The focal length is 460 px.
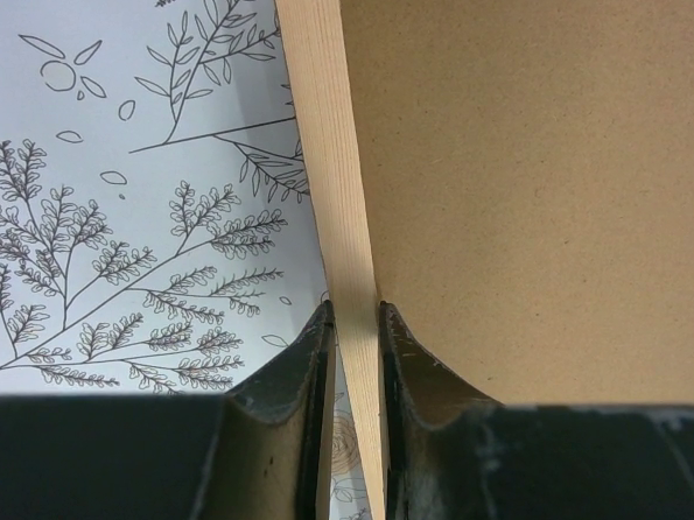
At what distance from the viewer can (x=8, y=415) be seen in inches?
1.34

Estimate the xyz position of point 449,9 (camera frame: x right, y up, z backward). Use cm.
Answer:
(2.9, 7.0, -12.5)

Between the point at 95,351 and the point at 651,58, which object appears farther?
the point at 95,351

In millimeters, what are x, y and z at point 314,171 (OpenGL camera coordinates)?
(-9, 25, -130)

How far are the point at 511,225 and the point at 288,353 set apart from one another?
96mm

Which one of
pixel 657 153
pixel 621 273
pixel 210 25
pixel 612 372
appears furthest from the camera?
pixel 612 372

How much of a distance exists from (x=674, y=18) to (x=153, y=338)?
0.194 m

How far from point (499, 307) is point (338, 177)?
8.5 cm

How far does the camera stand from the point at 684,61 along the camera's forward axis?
133mm

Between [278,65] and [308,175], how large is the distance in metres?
0.032

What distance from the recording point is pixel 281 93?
0.433ft

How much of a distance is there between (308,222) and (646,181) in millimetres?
116

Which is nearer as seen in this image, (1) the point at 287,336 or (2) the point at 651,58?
(2) the point at 651,58

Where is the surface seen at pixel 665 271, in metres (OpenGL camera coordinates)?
(0.123, -0.004, -0.170)

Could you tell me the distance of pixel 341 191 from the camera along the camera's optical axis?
132mm

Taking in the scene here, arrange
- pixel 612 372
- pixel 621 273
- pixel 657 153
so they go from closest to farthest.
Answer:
pixel 657 153, pixel 621 273, pixel 612 372

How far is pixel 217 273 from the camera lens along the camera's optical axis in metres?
0.155

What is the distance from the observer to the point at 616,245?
163 mm

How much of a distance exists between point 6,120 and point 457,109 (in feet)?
0.418

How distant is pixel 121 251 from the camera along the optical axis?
147mm

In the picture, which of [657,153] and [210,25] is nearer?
[210,25]

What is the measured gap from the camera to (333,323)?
128 millimetres

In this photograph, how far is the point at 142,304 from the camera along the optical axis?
0.157 m
